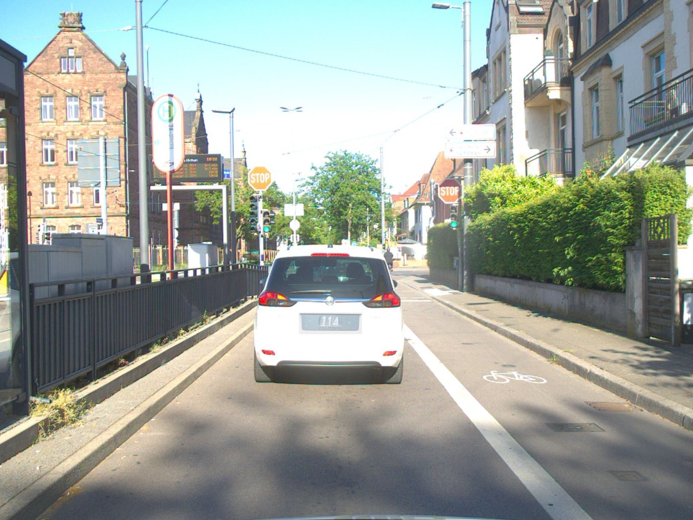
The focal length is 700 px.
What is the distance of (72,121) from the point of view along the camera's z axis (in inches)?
2580

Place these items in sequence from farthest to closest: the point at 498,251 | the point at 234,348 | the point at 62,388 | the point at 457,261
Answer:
the point at 457,261 > the point at 498,251 > the point at 234,348 > the point at 62,388

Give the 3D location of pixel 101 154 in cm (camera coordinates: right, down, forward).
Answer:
(-1258, -512, 3593)

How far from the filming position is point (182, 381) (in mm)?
7909

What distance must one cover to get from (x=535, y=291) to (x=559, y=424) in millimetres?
11225

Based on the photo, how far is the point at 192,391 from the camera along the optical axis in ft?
25.7

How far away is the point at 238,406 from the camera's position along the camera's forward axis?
282 inches

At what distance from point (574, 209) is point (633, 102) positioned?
11.4 metres

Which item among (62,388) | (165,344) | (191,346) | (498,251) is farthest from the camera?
(498,251)

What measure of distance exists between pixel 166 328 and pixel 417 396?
3831mm

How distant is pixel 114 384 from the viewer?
6.97 m

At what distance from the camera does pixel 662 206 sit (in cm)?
1115

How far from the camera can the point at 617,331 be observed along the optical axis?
1193cm

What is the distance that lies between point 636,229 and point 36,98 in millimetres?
65354

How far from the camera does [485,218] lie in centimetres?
2205

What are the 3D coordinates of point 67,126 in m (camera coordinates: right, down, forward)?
(-25.99, -11.90, 65.44)

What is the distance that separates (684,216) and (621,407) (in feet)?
16.3

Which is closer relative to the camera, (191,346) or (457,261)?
(191,346)

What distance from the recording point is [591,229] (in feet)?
42.8

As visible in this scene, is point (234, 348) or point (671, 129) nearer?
point (234, 348)

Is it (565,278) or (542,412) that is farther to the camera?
(565,278)

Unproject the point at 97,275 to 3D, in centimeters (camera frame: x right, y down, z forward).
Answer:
(-262, 15, 737)

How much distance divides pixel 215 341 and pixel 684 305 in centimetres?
726
